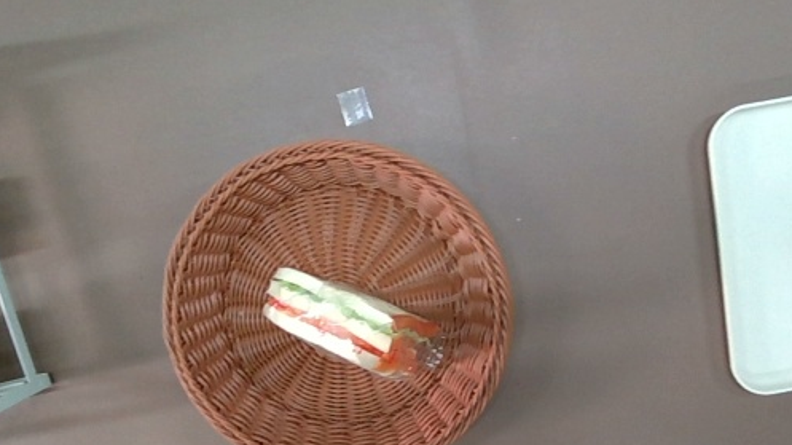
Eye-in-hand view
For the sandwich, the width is 5.3 cm.
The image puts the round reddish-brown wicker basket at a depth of 56.5 cm.
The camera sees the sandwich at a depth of 47.7 cm.
